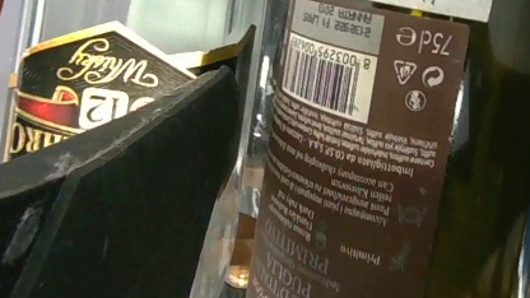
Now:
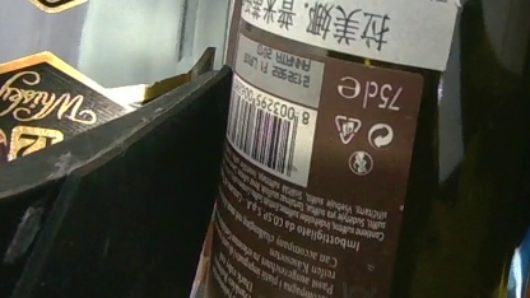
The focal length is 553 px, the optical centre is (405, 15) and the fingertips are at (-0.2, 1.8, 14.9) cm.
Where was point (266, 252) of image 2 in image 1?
[328, 183]
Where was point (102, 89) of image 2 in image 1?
[164, 55]
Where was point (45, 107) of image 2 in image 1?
[112, 71]
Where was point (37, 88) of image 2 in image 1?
[106, 54]
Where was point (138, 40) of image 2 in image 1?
[195, 12]
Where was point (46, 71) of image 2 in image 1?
[114, 39]
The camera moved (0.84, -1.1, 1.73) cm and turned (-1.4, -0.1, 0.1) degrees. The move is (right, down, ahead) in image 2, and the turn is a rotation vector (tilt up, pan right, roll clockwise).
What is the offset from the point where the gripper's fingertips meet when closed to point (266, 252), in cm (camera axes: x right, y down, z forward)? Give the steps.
In image 1: (328, 183)
Lens distortion: small
With the camera's turn undone = (328, 183) rotated by (1.4, 0.1, -0.1) degrees = (330, 168)
Disparity in y = 168 - 252 = -84 px
Pixels from centre = 168 - 15 = 153 px
Depth = (focal length × move down - pixels from centre × move ahead) / disparity = (553 × (-1.1) - 153 × 1.73) / (-84) = (-608.3 - 264.69) / (-84) = -872.99 / (-84) = 10.4 cm
Right of the camera = (x - centre x) × depth / focal length = (266 - 405) × 10.4 / 553 = -2.6 cm
Down from the camera = (y - centre y) × depth / focal length = (252 - 15) × 10.4 / 553 = 4.5 cm
From the fingertips = (right, down, depth) - fingertips = (-2.6, 4.5, 10.4) - (-0.2, 1.8, 14.9) = (-2.4, 2.7, -4.5) cm
Is that point where the fingertips would close? no
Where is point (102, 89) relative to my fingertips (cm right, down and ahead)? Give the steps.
In image 1: (164, 55)
Lens distortion: small
With the camera's turn undone = (164, 55) rotated by (1.4, 0.1, -0.1) degrees = (166, 42)
Disparity in x = 166 - 102 = 64 px
Pixels from centre = 166 - 405 = -239 px
Depth = (focal length × move right - pixels from centre × move ahead) / disparity = (553 × 0.84 - (-239) × 1.73) / 64 = (464.52 - (-413.47)) / 64 = 877.99 / 64 = 13.7 cm
Right of the camera = (x - centre x) × depth / focal length = (102 - 405) × 13.7 / 553 = -7.5 cm
Down from the camera = (y - centre y) × depth / focal length = (89 - 15) × 13.7 / 553 = 1.8 cm
From the fingertips = (right, down, depth) - fingertips = (-7.5, 1.8, 13.7) - (-0.2, 1.8, 14.9) = (-7.3, 0.0, -1.2) cm
Is that point where the fingertips would close? no
